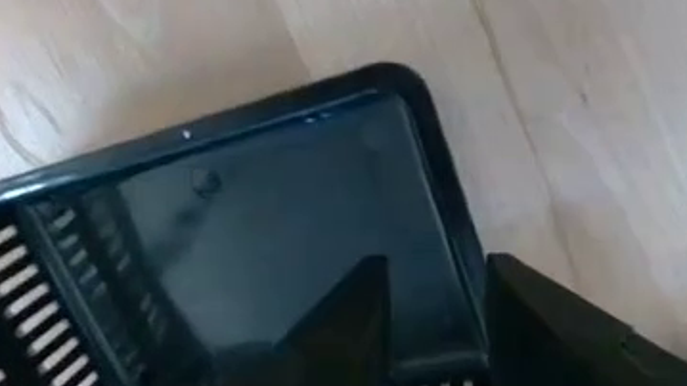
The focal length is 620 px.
Could you work out the distance between the point at (605, 241) and the point at (100, 90)? Measure in m. Leave out the unit.
0.146
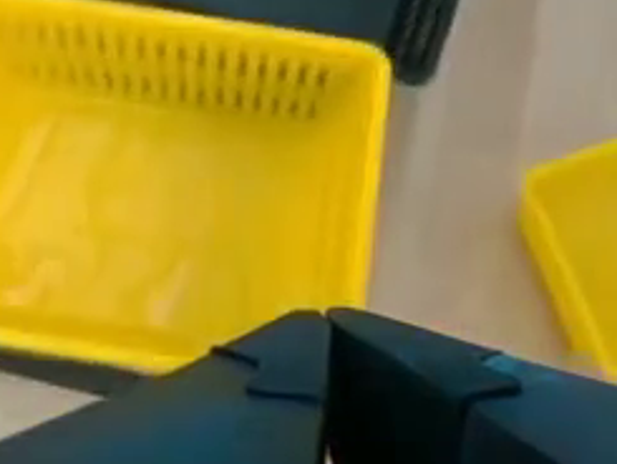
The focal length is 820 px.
Could you work out the distance between the point at (190, 165) and the point at (459, 273)? Measure in m. Leave out the unit.
0.221
